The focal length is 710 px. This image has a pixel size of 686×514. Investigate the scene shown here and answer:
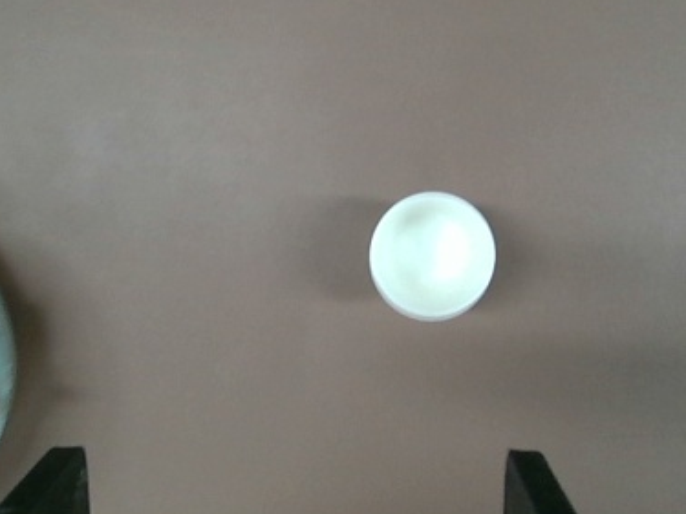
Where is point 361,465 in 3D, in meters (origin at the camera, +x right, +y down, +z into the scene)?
(0.014, 0.155, 0.537)

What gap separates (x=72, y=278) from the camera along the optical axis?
53.6 cm

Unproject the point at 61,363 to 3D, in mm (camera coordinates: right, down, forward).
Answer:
(-214, 80, 541)

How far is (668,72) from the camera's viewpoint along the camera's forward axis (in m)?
0.51

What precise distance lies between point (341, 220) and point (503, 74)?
16.0 centimetres

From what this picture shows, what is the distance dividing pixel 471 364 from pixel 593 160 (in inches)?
6.87

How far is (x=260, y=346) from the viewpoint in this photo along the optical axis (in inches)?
21.01

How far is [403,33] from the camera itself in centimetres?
51.2

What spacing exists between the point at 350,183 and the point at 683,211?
24.3 centimetres

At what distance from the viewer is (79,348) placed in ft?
1.77

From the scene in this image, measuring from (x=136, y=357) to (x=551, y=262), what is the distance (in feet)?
1.04

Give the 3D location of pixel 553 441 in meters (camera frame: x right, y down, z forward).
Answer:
(0.155, 0.136, 0.529)

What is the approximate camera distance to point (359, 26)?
20.19 inches

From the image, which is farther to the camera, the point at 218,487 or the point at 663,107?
the point at 218,487

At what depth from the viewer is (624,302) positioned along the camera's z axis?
0.52 metres

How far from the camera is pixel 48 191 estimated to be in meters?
0.53

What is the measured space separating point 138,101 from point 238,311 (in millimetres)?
174

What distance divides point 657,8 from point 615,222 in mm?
158

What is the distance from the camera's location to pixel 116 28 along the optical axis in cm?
52.0
